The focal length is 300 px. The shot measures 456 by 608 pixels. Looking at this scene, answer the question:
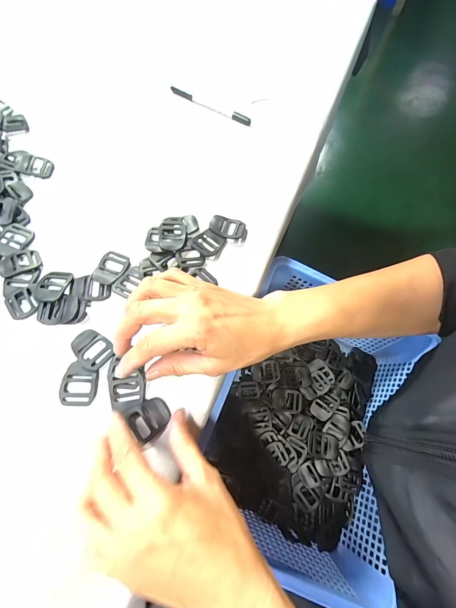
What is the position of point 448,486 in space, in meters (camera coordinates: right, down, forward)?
(0.137, 0.113, 0.186)

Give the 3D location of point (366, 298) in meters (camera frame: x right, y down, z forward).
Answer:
(0.119, -0.005, 0.258)

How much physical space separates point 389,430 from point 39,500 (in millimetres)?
996

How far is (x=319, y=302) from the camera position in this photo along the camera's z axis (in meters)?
0.253

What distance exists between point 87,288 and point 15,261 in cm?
8.2

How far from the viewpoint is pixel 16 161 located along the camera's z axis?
1.144 ft

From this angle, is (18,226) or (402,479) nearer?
(402,479)

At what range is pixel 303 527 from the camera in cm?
34.4

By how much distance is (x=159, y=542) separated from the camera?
0.550 ft

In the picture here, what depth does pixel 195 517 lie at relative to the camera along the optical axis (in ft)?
0.582

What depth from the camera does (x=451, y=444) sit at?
0.634 ft

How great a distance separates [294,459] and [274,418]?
5.1 cm

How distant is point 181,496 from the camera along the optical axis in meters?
0.184

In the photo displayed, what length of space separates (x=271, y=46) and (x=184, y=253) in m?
0.967

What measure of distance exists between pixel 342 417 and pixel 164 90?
1070mm

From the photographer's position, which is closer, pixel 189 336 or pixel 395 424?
pixel 189 336

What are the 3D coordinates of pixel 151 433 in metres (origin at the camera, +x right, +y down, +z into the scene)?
(-0.062, 0.104, 0.243)

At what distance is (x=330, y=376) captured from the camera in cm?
40.4

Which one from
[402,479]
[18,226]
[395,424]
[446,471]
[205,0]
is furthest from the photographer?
[205,0]

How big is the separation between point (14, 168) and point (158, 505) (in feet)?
1.254

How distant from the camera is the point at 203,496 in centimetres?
19.4

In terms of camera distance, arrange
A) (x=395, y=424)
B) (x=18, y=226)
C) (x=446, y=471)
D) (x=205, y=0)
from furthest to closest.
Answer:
(x=205, y=0) → (x=18, y=226) → (x=395, y=424) → (x=446, y=471)

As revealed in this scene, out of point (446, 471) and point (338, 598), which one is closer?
point (446, 471)
